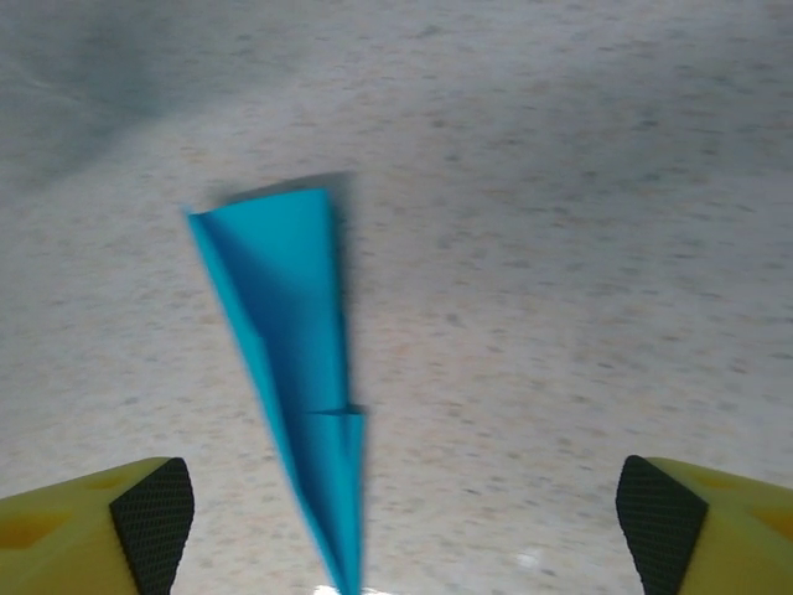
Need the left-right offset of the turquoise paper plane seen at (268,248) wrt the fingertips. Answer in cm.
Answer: 6.0 centimeters left
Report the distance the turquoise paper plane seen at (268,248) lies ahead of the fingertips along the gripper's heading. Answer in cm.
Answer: 13.7 centimeters
